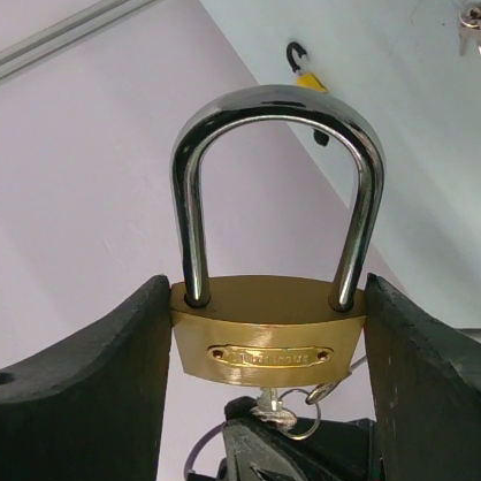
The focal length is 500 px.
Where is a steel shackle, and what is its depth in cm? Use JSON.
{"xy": [264, 102], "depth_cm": 11.5}
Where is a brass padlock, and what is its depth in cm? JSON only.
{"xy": [267, 327], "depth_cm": 13.4}
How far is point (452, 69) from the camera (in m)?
0.40
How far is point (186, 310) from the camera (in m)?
0.14
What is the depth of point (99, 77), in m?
0.81
